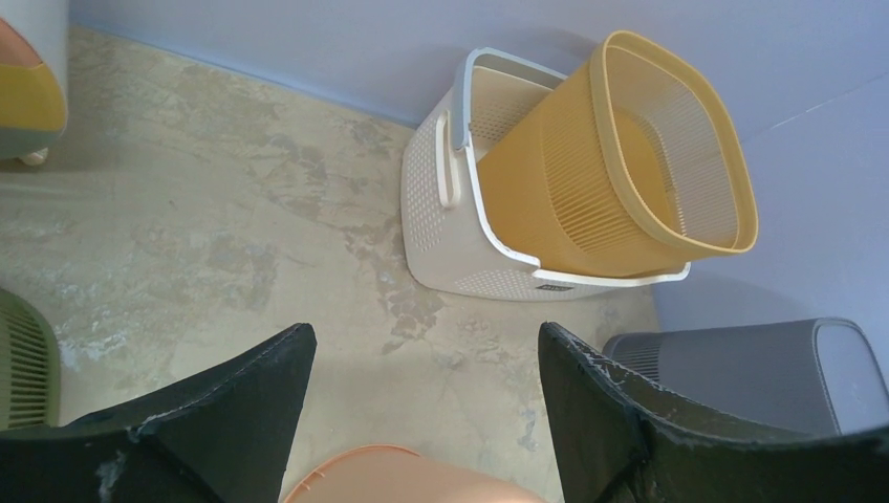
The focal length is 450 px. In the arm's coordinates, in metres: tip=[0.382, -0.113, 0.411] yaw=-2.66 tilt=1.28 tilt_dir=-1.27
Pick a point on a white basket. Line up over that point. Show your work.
White basket: at (461, 262)
Spot straight below the gripper: (240, 404)
Offset right in the picture: about 0.194 m
Offset up in the picture: about 0.158 m
Picture right, in the arm's axes = (cos(yaw), sin(yaw)) = (cos(-2.66), sin(-2.66)) = (-0.886, -0.463)
Picture up, in the arm's axes = (-sin(yaw), cos(yaw)) = (0.463, -0.886)
Move = offset right * picture right + offset up * picture up = 0.194 * (-0.886, -0.463) + 0.158 * (0.463, -0.886) = (-0.099, -0.230) m
Target = tip + move = (0.382, -0.113) + (-0.099, -0.230) = (0.283, -0.343) m
Distance to move = sqrt((-0.099)^2 + (-0.230)^2) = 0.250 m
Already lined up (within 0.02 m)? 0.250 >= 0.02, so no
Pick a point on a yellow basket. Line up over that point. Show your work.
Yellow basket: at (615, 180)
Spot straight below the gripper: (240, 404)
Offset right in the picture: about 0.246 m
Offset up in the picture: about 0.188 m
Picture right, in the arm's axes = (cos(yaw), sin(yaw)) = (cos(-2.66), sin(-2.66)) = (-0.886, -0.463)
Picture up, in the arm's axes = (-sin(yaw), cos(yaw)) = (0.463, -0.886)
Move = offset right * picture right + offset up * picture up = 0.246 * (-0.886, -0.463) + 0.188 * (0.463, -0.886) = (-0.131, -0.280) m
Target = tip + move = (0.382, -0.113) + (-0.131, -0.280) = (0.251, -0.393) m
Distance to move = sqrt((-0.131)^2 + (-0.280)^2) = 0.309 m
Already lined up (within 0.02 m)? 0.309 >= 0.02, so no
